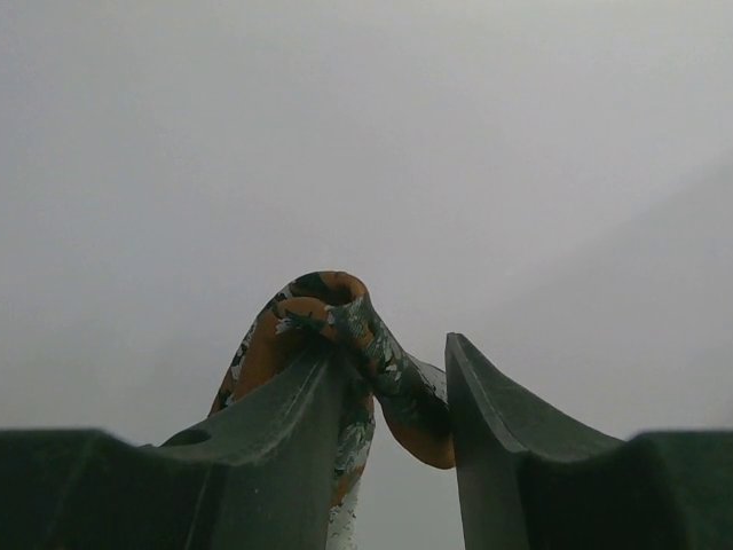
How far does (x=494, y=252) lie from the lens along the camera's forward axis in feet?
1.16

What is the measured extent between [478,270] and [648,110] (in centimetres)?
17.4

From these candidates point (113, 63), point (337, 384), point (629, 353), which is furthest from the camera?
point (629, 353)

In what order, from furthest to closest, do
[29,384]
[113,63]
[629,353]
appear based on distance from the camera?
[629,353] → [29,384] → [113,63]

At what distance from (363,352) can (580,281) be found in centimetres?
29.4

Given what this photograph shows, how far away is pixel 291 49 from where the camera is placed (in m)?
0.31

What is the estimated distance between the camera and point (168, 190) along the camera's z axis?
319 mm

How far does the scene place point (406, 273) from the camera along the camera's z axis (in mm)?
346

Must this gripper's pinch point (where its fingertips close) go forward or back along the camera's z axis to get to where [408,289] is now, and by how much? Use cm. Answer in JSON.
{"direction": "forward", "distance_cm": 20.1}

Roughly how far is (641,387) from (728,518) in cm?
44.7

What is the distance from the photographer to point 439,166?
0.34 metres

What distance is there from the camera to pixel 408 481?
14.86 inches

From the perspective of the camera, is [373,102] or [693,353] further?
[693,353]

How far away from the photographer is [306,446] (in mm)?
90

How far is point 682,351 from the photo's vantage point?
16.05 inches

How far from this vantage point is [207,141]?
1.035 feet

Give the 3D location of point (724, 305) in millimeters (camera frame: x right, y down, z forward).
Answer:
(313, 26, 404)

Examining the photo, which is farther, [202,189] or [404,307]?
[404,307]

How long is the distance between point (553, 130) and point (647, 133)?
0.08m

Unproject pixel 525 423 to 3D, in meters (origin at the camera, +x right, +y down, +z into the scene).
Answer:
(0.026, 0.024, 0.079)

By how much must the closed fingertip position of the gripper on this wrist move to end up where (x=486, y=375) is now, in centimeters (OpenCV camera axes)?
(1.7, 0.2, -4.3)

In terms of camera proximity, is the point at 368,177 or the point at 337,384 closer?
the point at 337,384

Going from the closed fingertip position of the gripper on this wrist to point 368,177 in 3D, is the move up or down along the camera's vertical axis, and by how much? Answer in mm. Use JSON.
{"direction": "up", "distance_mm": 86}

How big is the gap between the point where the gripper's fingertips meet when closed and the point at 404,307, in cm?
20.4

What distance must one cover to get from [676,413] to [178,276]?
433 mm

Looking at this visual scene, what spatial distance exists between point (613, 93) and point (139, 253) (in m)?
0.34

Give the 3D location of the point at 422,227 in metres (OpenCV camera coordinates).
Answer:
(0.039, -0.033, 0.342)
